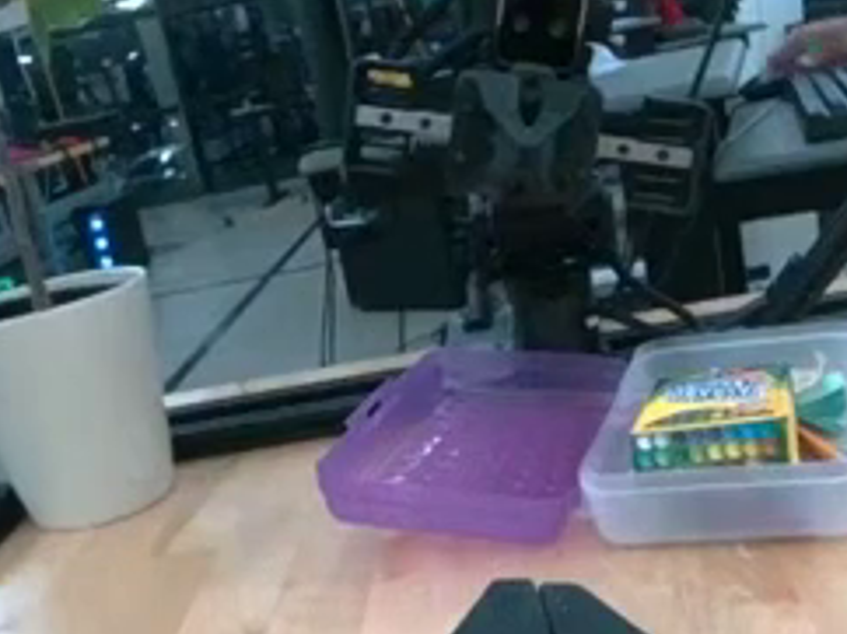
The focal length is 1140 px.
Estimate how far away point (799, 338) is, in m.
0.661
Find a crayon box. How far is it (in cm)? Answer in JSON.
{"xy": [733, 429], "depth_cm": 52.5}
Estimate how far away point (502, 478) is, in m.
0.606
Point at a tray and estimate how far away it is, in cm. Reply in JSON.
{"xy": [470, 450], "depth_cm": 65.3}
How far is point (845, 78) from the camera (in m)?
1.300
